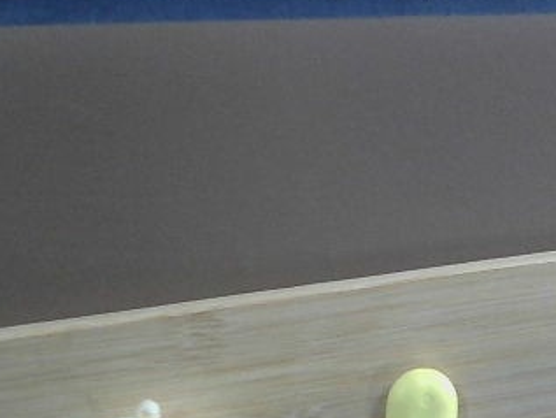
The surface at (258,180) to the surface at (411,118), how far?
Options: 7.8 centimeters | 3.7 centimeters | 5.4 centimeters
5.4 centimeters
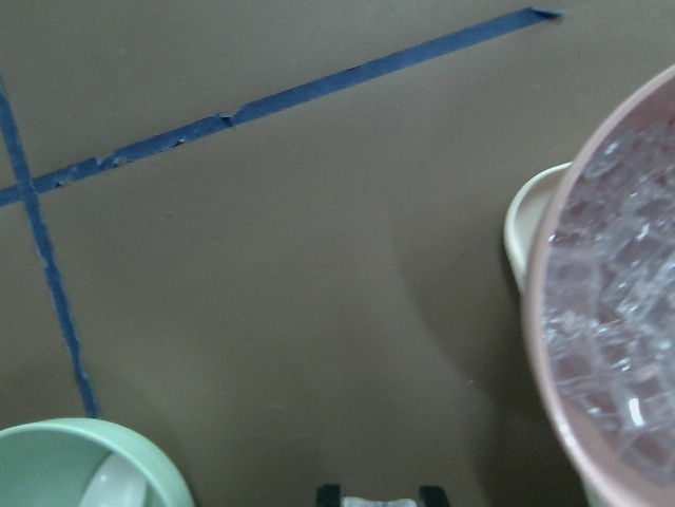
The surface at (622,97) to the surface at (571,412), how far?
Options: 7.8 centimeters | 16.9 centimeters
16.9 centimeters
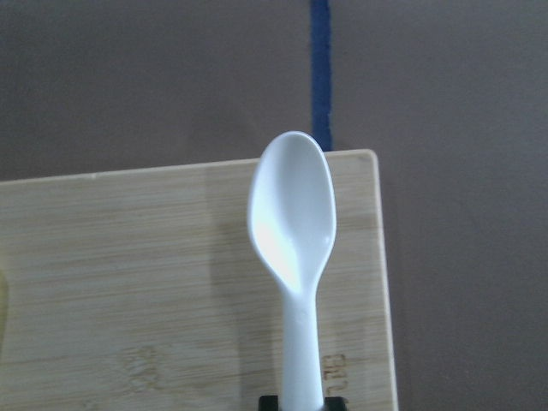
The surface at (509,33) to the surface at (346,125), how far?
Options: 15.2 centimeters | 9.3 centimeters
9.3 centimeters
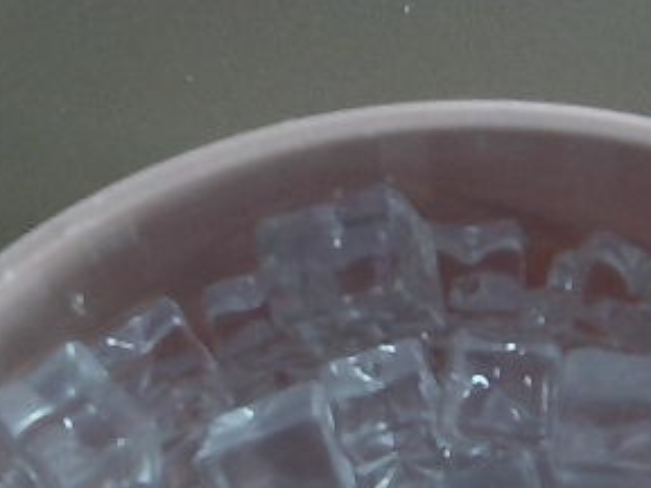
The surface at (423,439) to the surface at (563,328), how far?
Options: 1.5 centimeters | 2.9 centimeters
2.9 centimeters
